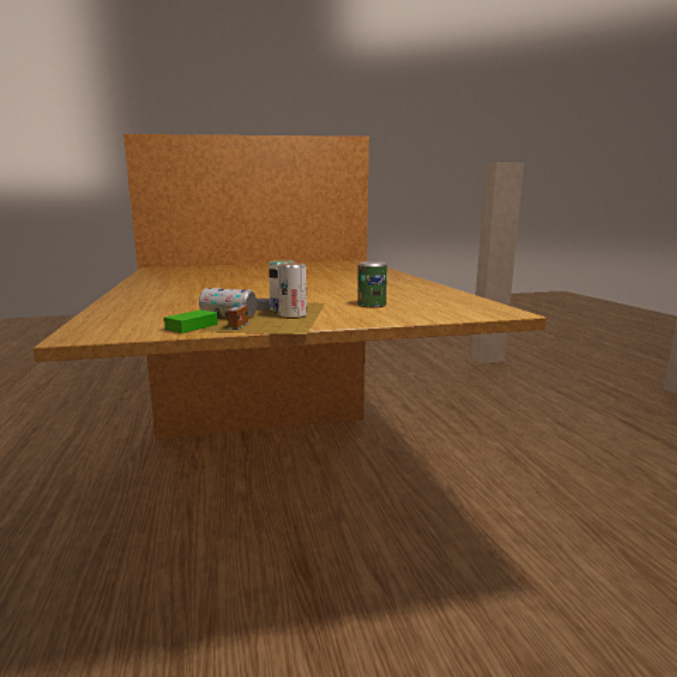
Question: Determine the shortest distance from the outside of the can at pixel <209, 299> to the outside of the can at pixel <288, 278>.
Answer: Around 5.0 cm

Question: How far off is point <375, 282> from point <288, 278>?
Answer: Around 24.2 cm

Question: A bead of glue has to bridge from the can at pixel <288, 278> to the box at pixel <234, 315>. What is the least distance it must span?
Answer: Around 9.0 cm

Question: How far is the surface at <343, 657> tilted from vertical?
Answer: Around 90 degrees

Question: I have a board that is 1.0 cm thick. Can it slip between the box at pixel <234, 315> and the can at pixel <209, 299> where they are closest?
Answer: Yes

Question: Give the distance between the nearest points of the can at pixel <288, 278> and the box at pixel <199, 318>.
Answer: Around 14.8 cm

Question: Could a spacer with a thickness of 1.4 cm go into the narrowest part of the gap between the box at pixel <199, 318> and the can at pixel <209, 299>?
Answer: Yes

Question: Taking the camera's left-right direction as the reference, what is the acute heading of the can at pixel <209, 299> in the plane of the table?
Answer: Around 17 degrees

